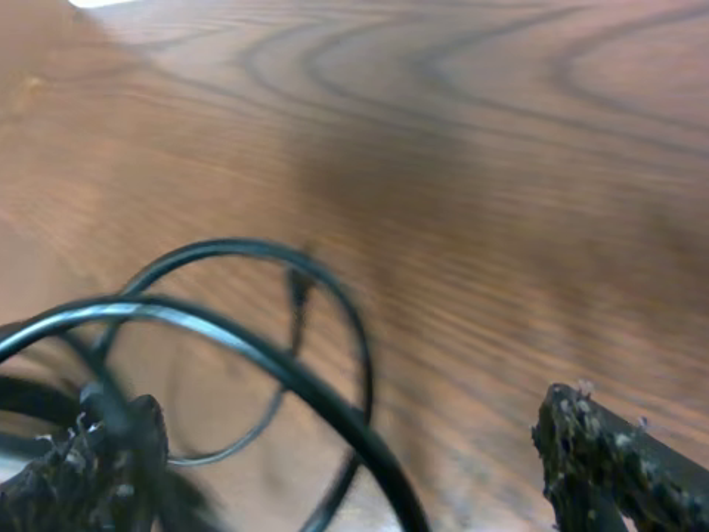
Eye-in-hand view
Query: Tell me the distance from the camera to pixel x=427, y=303.
(A) 26.5 cm (B) 50.6 cm
Result: (A) 26.5 cm
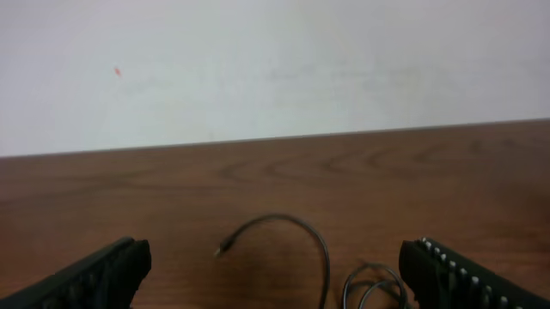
Query: Tell me the distance from the camera to pixel x=400, y=132.
(A) 255.0 cm (B) 64.2 cm (C) 128.0 cm (D) 32.2 cm
Result: (B) 64.2 cm
